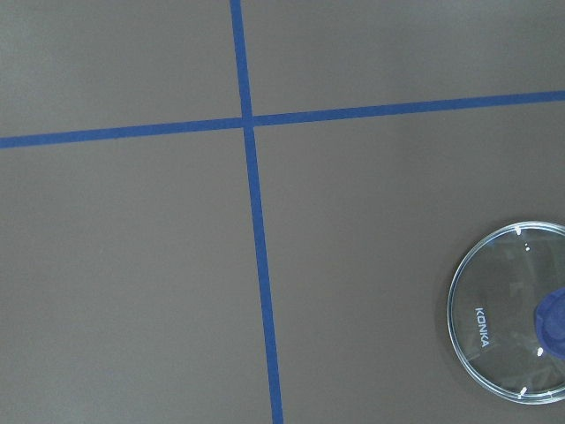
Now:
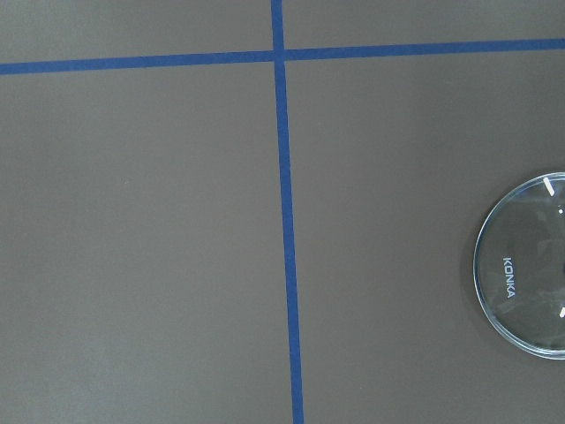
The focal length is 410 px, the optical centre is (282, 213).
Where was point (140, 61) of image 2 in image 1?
[112, 132]
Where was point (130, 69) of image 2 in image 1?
[101, 140]
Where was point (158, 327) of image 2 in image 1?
[138, 396]
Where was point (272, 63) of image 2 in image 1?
[241, 129]
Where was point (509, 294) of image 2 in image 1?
[484, 344]
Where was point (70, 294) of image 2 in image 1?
[47, 368]
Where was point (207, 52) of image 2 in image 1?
[178, 121]
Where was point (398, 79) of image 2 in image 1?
[363, 139]
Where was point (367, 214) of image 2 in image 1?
[341, 270]
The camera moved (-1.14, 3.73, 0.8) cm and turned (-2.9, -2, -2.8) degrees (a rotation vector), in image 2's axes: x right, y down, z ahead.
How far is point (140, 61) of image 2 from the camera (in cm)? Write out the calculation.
Match in image 1: (112, 132)
Lens distortion: small
Corrected for the turn = (112, 132) rotated by (2.9, 2, 2.8) degrees = (131, 104)
Shift in y = 104 - 61 = 43 px
Pixels from centre = 104 - 213 = -109 px
Depth = (focal length * move down - pixels from centre * move ahead) / shift = (410 * 3.73 - (-109) * 0.8) / 43 = (1529.3 - (-87.2)) / 43 = 1616.5 / 43 = 37.6 cm
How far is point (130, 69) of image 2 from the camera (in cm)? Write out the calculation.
Match in image 1: (101, 140)
Lens distortion: small
Corrected for the turn = (101, 140) rotated by (2.9, 2, 2.8) degrees = (120, 111)
Shift in y = 111 - 69 = 42 px
Pixels from centre = 111 - 213 = -102 px
Depth = (focal length * move down - pixels from centre * move ahead) / shift = (410 * 3.73 - (-102) * 0.8) / 42 = (1529.3 - (-81.6)) / 42 = 1610.9 / 42 = 38.4 cm
